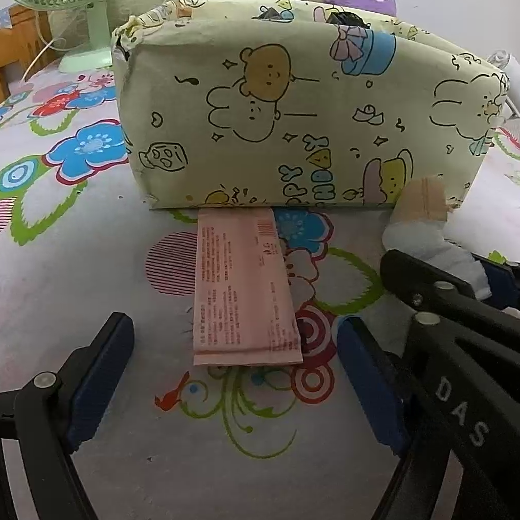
**From this photo, how wide is the flat pink packet @ (240, 286)? Roughly is fine. Tell me briefly.**
That'd be about 0.04 m.

**How far are the pale green cartoon-print fabric box @ (282, 107) and the flat pink packet @ (240, 286) from each other? Roughly is fine. Tell me briefly.**
Around 0.07 m, point to point.

